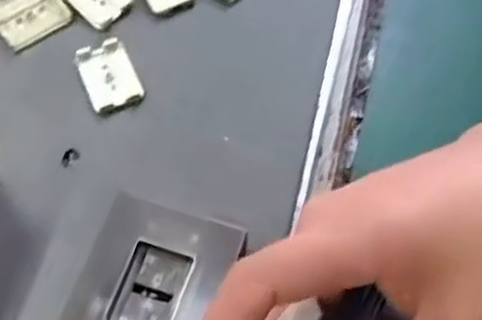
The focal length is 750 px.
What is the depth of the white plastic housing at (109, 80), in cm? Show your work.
Opposite edges: (104, 39), (132, 106)
True size ≈ 4.0 cm
Size in the image = √((132 - 104)² + (106 - 39)²) = 73 px
Distance = focal length × true size / size in the image = 750 × 4.0 / 73 = 41.1 cm
